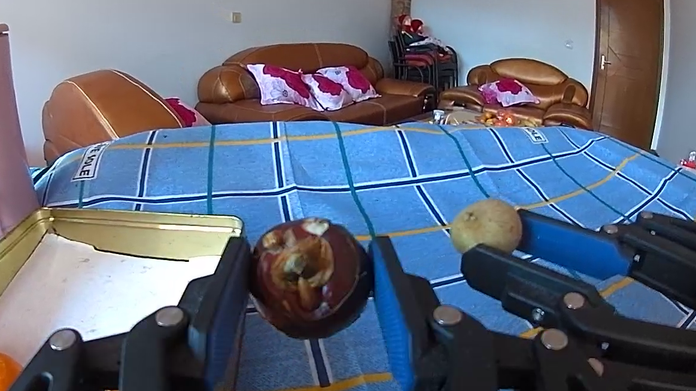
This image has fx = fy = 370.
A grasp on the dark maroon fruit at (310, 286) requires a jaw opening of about 3.7 cm.
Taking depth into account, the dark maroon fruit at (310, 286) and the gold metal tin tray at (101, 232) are 24.5 cm apart.
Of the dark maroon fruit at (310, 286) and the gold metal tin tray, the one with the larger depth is the gold metal tin tray.
